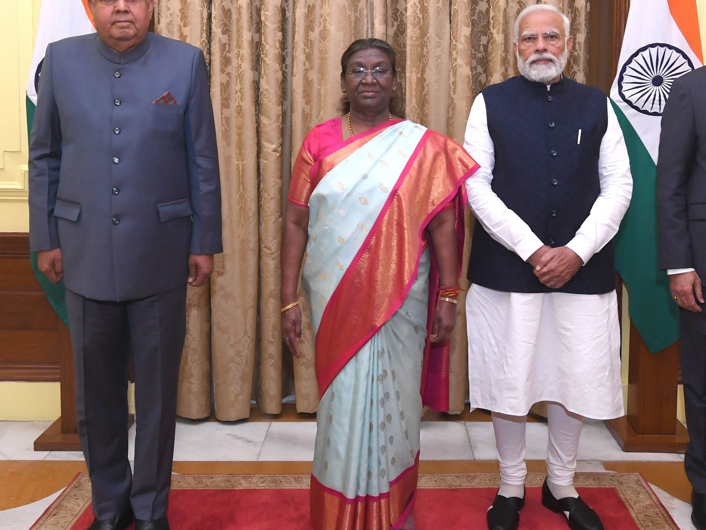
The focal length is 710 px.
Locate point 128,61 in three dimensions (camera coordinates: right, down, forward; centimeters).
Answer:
(-64, -58, 210)

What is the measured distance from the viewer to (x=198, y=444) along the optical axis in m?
3.12

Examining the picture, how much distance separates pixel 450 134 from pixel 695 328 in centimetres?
142

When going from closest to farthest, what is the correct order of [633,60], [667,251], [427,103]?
[667,251] → [633,60] → [427,103]

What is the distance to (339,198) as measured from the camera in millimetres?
2011

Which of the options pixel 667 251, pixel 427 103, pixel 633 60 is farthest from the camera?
pixel 427 103

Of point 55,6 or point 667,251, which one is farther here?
point 55,6

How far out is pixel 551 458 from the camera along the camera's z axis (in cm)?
235

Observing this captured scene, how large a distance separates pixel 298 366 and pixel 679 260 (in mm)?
1802

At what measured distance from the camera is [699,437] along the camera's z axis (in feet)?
7.31

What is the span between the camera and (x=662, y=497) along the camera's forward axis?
247 cm

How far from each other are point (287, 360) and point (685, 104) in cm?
218

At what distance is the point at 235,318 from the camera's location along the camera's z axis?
327 cm

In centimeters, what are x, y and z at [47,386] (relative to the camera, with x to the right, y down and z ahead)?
(-138, 55, 337)

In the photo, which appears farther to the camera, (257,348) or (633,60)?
(257,348)

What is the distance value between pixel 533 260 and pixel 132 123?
1.22 metres

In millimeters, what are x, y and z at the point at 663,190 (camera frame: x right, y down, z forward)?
(977, -234, 2154)

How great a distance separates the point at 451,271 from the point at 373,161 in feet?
1.29

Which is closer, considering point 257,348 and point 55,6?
point 55,6

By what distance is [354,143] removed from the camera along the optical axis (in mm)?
2048

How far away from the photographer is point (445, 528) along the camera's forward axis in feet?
7.51

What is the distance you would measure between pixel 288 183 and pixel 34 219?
1351mm

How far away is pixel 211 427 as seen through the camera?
10.9 ft
